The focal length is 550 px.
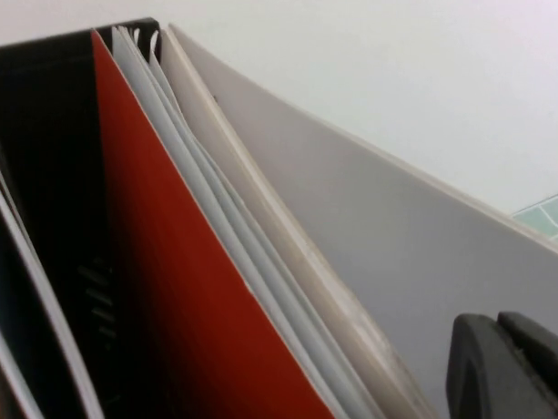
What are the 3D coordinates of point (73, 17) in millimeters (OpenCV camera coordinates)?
(-89, -83, 242)

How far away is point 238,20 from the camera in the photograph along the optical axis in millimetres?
281

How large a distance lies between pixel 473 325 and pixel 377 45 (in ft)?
0.851

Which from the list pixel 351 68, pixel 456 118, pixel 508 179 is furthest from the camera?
pixel 508 179

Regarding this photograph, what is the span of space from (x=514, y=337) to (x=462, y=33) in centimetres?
30.8

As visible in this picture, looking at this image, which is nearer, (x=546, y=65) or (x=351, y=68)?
(x=351, y=68)

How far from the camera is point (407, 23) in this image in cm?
33.7

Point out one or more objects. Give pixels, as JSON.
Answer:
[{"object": "red-covered book", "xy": [170, 262]}]

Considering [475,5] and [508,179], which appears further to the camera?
[508,179]

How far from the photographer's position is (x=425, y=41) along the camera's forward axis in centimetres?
35.3

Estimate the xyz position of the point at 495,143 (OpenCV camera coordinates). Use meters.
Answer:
(0.179, -0.055, 0.461)

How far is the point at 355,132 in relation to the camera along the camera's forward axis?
37.2 centimetres

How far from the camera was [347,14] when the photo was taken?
0.311 meters

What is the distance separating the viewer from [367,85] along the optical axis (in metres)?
0.351

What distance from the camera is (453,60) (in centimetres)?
37.7

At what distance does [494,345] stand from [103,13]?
219 mm

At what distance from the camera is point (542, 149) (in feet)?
1.654

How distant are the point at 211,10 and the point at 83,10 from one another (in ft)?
0.197
